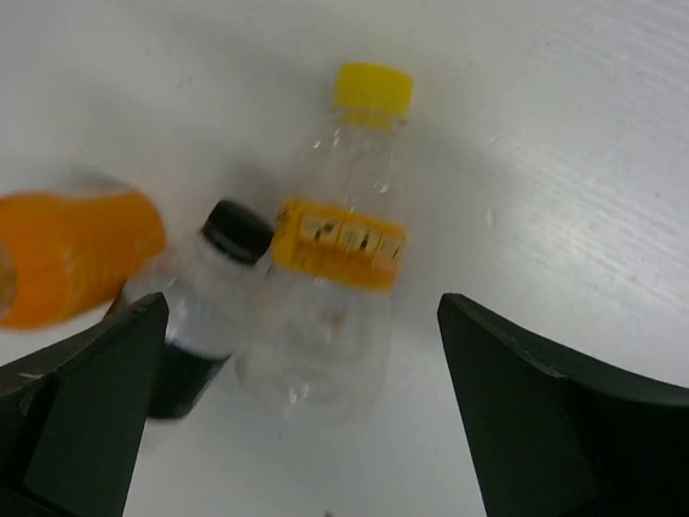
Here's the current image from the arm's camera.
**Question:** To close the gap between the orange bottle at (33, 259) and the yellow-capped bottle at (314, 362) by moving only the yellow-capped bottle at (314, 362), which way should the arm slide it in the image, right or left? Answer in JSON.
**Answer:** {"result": "left"}

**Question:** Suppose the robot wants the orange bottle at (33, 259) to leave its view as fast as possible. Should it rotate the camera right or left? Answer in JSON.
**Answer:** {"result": "right"}

